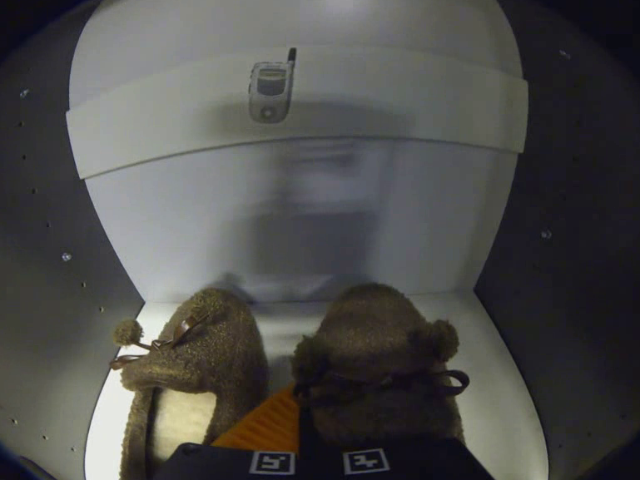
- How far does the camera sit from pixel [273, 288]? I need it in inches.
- Around 8.6 inches.
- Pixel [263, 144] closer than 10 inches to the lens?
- yes
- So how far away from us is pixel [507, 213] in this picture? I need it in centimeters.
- Somewhere near 17.2 centimeters.
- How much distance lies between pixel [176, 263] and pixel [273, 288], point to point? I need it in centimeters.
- Around 8.6 centimeters, point to point.
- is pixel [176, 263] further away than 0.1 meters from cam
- yes
